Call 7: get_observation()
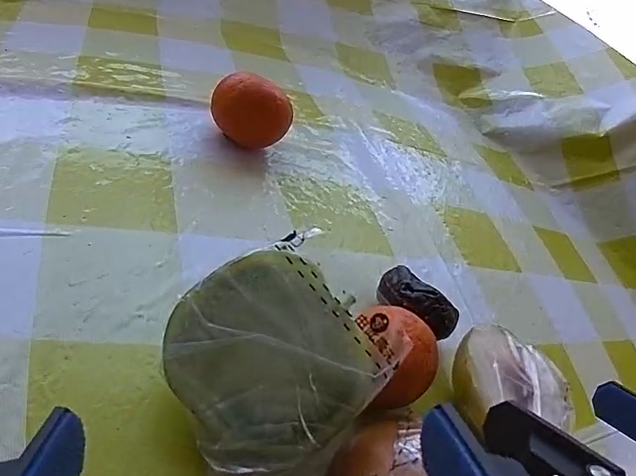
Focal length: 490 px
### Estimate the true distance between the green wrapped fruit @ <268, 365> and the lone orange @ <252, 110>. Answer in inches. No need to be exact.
Measured in 3D, the distance from the green wrapped fruit @ <268, 365> to the lone orange @ <252, 110> is 6 in.

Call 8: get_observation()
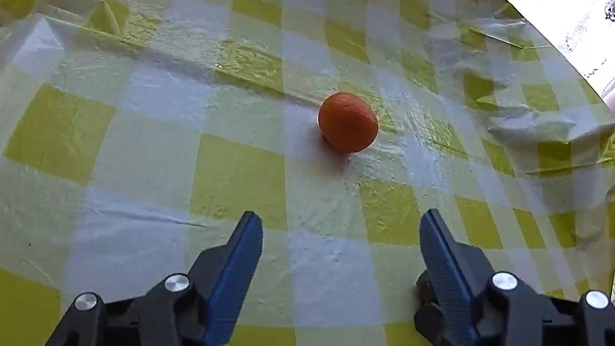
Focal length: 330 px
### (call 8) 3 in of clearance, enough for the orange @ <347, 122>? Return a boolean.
True

